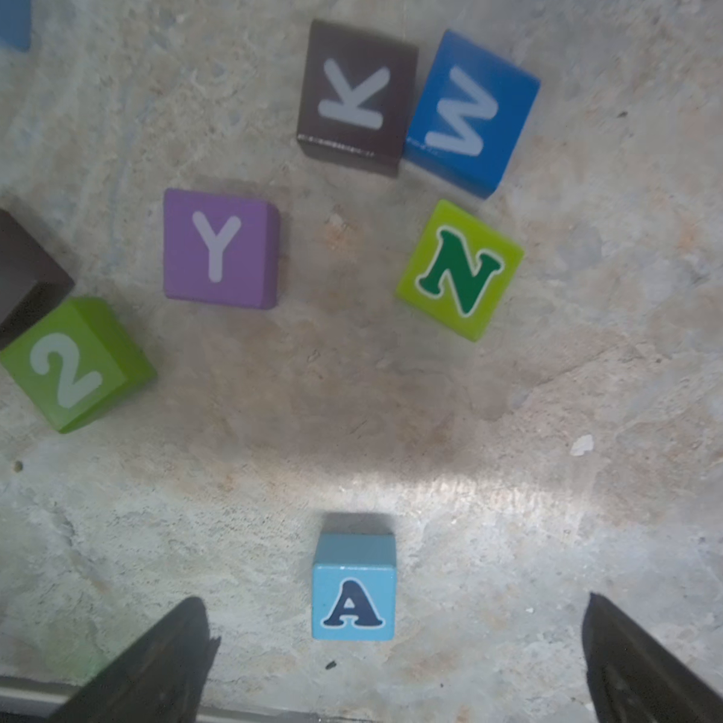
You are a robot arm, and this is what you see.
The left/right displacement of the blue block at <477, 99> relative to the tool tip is 21 mm to the right.
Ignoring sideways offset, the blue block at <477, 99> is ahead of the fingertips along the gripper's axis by 68 mm.
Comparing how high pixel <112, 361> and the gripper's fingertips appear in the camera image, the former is higher.
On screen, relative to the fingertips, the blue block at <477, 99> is higher.
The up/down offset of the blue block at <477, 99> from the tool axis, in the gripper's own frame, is 101 mm up.
